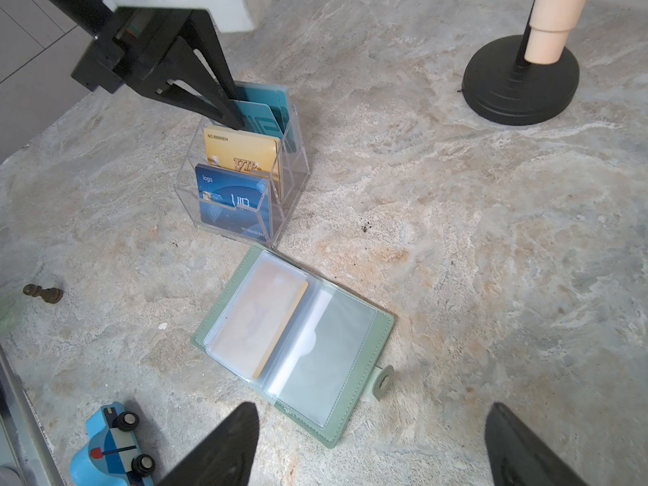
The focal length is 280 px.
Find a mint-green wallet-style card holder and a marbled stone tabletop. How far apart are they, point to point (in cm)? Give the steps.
Mint-green wallet-style card holder: at (295, 340), depth ≈ 24.2 cm
Marbled stone tabletop: at (543, 248), depth ≈ 24.5 cm
Gap in the image plane ≈ 22.7 cm
Depth gap = 24.5 − 24.2 = 0.3 cm
Distance = √(gap in the image plane² + depth gap²) = √(22.7² + 0.3²) = 22.7 cm
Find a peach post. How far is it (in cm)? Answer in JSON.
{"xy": [552, 14], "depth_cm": 19.6}
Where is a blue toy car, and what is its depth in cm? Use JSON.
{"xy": [108, 448], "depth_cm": 21.3}
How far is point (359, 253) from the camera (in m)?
0.27
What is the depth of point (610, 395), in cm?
20.0
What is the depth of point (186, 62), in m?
0.20
